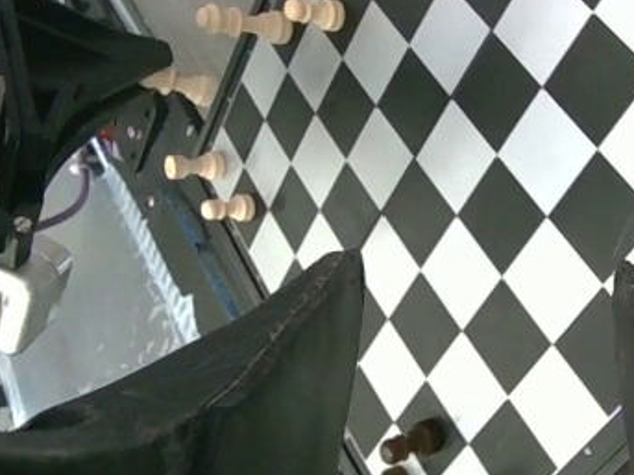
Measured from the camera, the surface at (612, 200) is 11 in away.
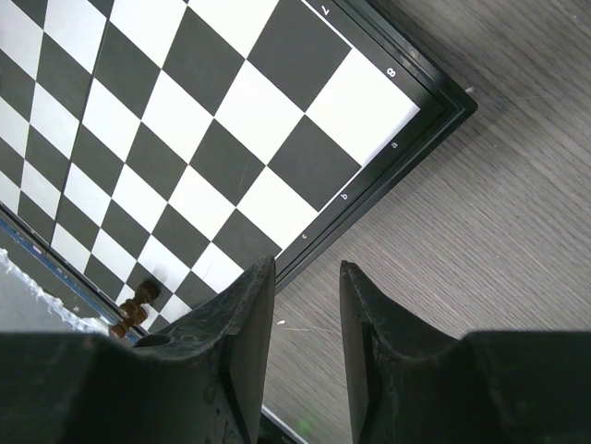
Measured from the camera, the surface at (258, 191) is 8 in away.
